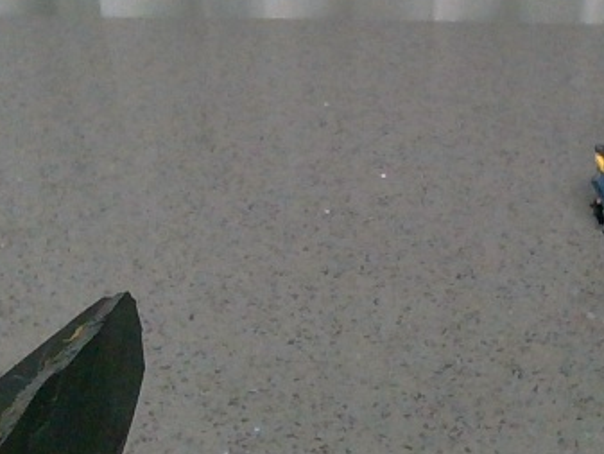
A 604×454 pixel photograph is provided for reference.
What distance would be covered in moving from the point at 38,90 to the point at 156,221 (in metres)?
0.223

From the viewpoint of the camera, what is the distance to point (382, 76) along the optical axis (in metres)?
0.559

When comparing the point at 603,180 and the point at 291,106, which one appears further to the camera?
the point at 291,106

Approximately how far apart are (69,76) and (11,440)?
1.785 feet

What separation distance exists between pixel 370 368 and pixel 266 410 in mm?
46

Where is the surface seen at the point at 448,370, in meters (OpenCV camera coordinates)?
(0.060, 0.058, 0.295)

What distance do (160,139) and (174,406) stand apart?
0.231 meters

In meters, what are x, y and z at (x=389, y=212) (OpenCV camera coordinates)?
(0.049, -0.008, 0.394)

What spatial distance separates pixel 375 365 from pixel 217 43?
1.346ft

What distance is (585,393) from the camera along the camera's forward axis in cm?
28.2

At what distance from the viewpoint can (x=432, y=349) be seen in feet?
1.005

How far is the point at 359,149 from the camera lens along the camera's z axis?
1.492 feet

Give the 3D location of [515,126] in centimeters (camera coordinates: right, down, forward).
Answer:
(14.5, -6.8, 47.5)

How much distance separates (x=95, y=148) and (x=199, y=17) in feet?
0.925

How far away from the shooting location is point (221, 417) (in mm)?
283

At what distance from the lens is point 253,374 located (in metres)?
0.300

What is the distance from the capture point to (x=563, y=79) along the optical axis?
0.543 m

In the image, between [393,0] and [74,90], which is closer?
[74,90]

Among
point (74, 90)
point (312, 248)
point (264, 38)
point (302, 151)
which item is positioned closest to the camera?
point (312, 248)

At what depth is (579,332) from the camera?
31.1cm

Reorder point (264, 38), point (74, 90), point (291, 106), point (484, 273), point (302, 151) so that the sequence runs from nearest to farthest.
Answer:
point (484, 273) < point (302, 151) < point (291, 106) < point (74, 90) < point (264, 38)

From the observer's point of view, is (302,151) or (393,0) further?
(393,0)

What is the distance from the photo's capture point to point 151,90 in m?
0.546
